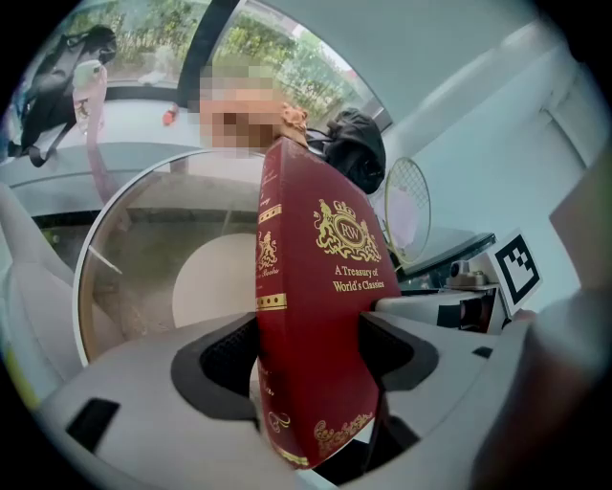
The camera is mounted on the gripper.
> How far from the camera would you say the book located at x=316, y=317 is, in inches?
2.9 in.
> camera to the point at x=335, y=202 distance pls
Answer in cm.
11.9 cm.
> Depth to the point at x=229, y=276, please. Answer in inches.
14.0 in.
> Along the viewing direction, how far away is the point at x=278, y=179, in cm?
9.6 cm.
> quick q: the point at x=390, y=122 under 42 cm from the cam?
No.
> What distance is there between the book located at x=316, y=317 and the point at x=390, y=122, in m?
1.014 m.
